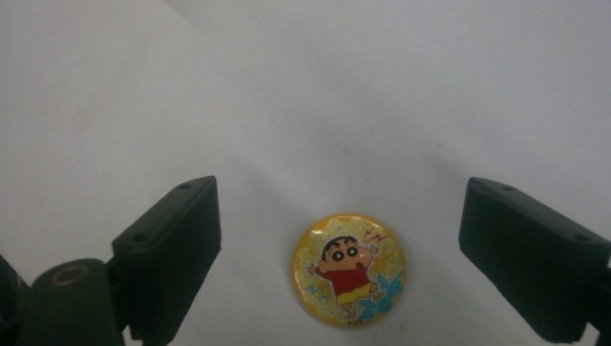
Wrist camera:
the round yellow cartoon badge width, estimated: 43 mm
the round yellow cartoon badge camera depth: 118 mm
